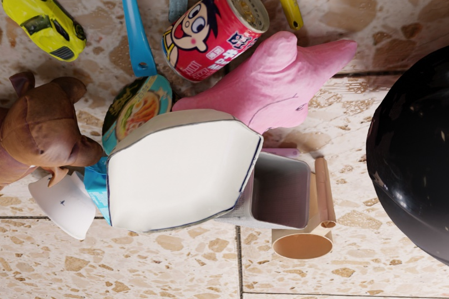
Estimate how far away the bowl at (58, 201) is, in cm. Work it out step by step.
Endpoints: (41, 178), (84, 238)
Real size: about 11.3 cm
Size in pixels = sqrt((84 - 41)^2 + (238 - 178)^2) = 74 px
Focal length: about 510 px
Depth = focal length * real size / size in pixels = 510 * 11.3 / 74 = 77.9 cm
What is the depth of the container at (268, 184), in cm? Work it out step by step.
Endpoints: (214, 219), (308, 219)
Real size: about 12.8 cm
Size in pixels = 308 - 214 = 94 px
Depth = focal length * real size / size in pixels = 510 * 12.8 / 94 = 69.4 cm
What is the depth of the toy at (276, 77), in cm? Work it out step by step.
Endpoints: (173, 110), (356, 43)
Real size: about 21.5 cm
Size in pixels = sqrt((356 - 173)^2 + (110 - 43)^2) = 195 px
Depth = focal length * real size / size in pixels = 510 * 21.5 / 195 = 56.2 cm
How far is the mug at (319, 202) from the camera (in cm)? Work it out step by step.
Endpoints: (327, 162), (273, 250)
Real size: about 14.6 cm
Size in pixels = sqrt((327 - 273)^2 + (250 - 162)^2) = 103 px
Depth = focal length * real size / size in pixels = 510 * 14.6 / 103 = 72.3 cm
